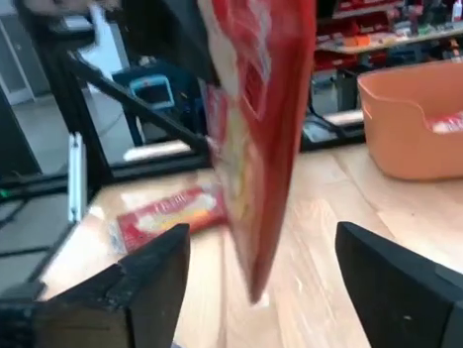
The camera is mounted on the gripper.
How far ahead of your fingertips is the red packet near (193, 207), counting only the way the gripper faces? Answer in centimeters. A rough figure will do. Number only.
Answer:
30
how much to nudge the hand left or right for the red packet near (193, 207)
Answer in centimeters. A rough figure will do. Number only. Count right as positive.
Answer:
-6
